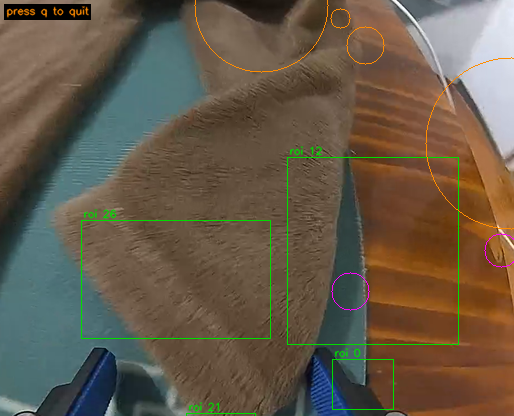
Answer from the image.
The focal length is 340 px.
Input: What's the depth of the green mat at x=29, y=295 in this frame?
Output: around 11.6 cm
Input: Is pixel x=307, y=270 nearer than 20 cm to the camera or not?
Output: yes
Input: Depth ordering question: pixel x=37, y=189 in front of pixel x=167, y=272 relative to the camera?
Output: no
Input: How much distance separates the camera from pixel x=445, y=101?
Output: around 23.5 cm
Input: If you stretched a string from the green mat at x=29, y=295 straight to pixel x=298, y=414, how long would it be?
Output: around 11.9 cm
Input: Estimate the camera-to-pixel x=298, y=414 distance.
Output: around 10.4 cm
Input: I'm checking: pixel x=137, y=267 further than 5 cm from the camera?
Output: yes
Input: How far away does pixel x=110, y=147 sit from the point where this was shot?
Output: around 16.3 cm
